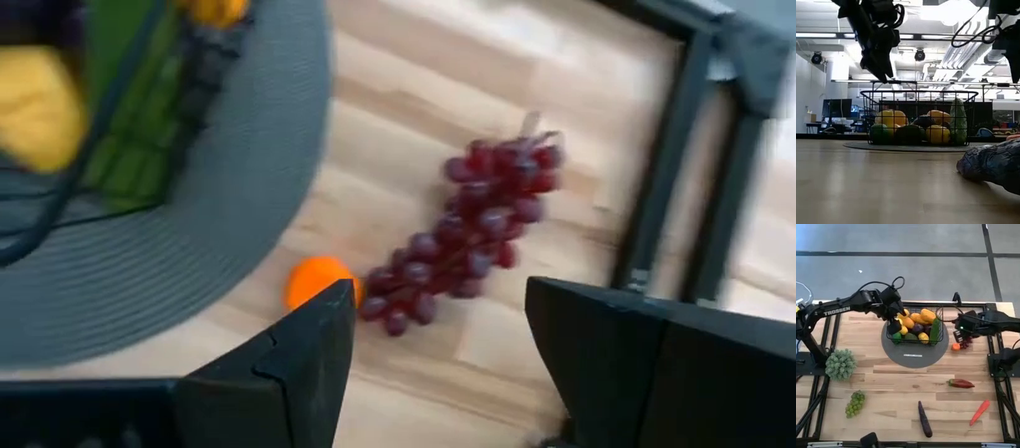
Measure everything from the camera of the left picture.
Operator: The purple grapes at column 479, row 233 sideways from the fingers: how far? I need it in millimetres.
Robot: right by 33 millimetres
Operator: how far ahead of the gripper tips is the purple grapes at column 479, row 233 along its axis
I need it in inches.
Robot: 5.0 inches
